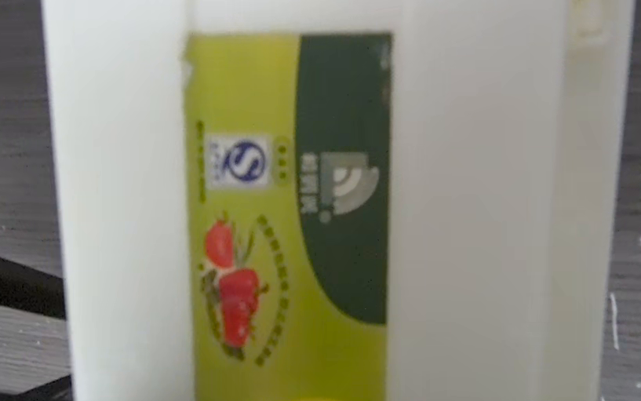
What distance is there between the spot at (365, 58) and the spot at (296, 98)? Give it in meters. Answer: 0.010
From where this photo was taken, how far away is the spot at (94, 154)? Give it in meters. Answer: 0.075
What's the distance to the spot at (365, 58) from the camera position? Give it in meters. Answer: 0.069
camera to the spot at (508, 311) distance pls
Give it in meters. Answer: 0.073
I'm wondering how far the spot at (508, 311) is from the spot at (94, 154). Give it in meters. Answer: 0.061
How far is the spot at (511, 232) from where the picture was taken? Give it in meters. Answer: 0.071
The spot at (354, 203) — depth? Give it in meters. Answer: 0.071
